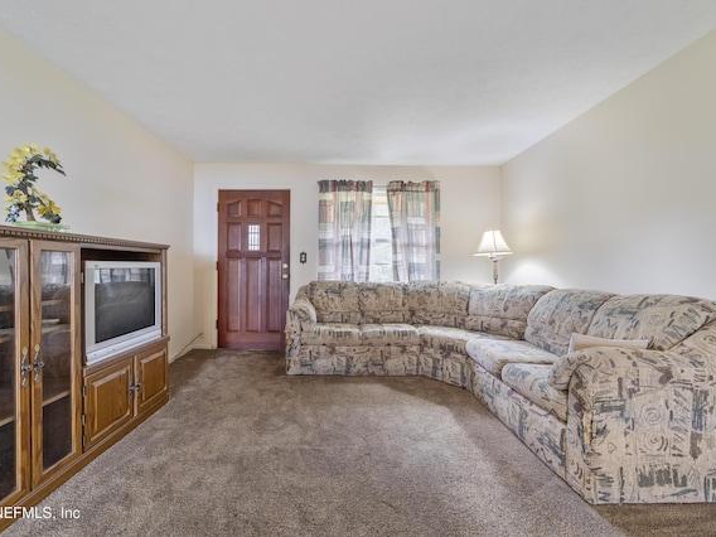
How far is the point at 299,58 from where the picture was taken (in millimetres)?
1971

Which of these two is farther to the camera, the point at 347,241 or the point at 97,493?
the point at 347,241

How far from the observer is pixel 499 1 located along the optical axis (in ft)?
5.19

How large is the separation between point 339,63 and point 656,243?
2446 mm

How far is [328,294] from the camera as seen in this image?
3.71 m

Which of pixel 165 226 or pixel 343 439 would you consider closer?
pixel 343 439

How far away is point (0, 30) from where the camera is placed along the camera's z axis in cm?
168

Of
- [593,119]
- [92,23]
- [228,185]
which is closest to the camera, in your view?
[92,23]

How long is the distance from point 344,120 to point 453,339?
2252mm

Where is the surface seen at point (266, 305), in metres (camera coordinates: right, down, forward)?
(-1.20, 0.48, 4.08)

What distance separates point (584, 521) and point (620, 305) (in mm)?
1352

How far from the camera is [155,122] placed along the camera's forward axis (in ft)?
9.35

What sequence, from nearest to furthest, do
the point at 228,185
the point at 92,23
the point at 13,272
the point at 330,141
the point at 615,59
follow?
the point at 13,272 < the point at 92,23 < the point at 615,59 < the point at 330,141 < the point at 228,185

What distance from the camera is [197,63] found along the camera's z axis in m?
1.99

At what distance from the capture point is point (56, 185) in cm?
204

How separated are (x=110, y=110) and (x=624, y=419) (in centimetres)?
399

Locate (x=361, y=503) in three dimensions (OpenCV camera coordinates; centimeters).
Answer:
(1, 110, 148)

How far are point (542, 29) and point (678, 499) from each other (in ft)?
8.06

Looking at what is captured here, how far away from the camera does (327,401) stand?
257 centimetres

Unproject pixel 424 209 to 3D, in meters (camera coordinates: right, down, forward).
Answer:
(0.84, -0.76, 4.11)

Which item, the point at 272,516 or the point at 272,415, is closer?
the point at 272,516

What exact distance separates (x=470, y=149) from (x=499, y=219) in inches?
43.9

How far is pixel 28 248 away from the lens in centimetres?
136
